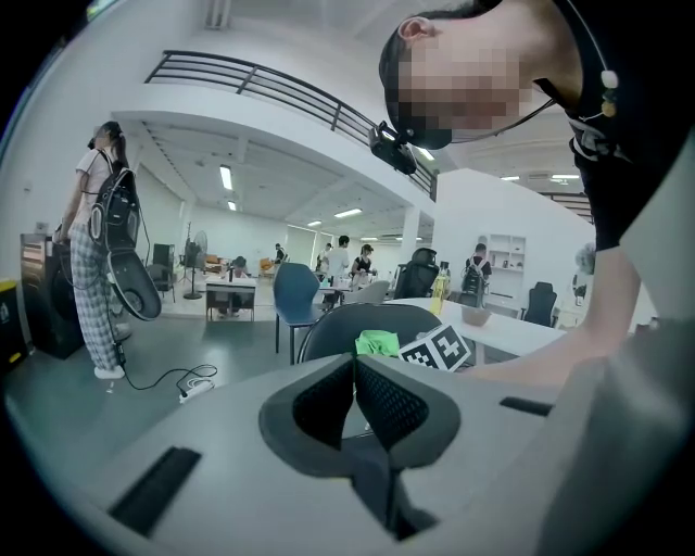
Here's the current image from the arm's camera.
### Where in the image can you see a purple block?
purple block not visible

### depth check: the chair located at 369,327 beyond pixel 487,250? (Y/N)
N

### How far away from the viewer does pixel 338,139 sit?
1.96 m

